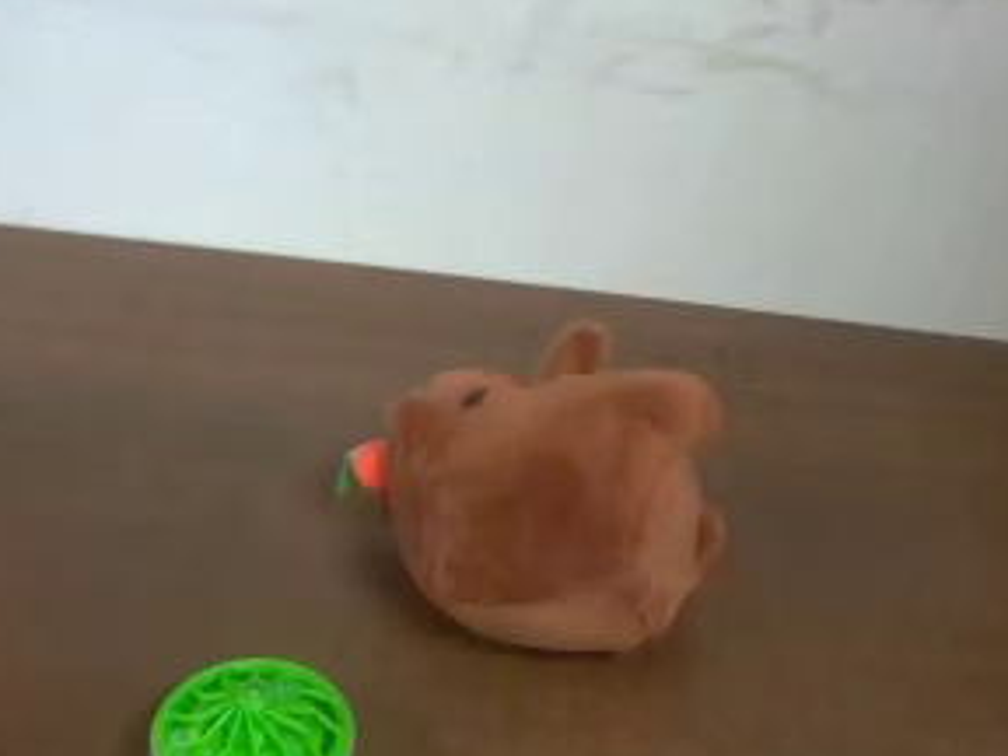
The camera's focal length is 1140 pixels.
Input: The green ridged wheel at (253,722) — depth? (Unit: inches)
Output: 11.7 in.
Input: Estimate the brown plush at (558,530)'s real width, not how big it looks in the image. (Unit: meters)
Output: Somewhere near 0.099 m.
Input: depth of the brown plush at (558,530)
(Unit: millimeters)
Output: I'd estimate 340 mm.
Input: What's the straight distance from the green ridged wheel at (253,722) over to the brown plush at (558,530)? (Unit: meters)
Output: The distance is about 0.103 m.
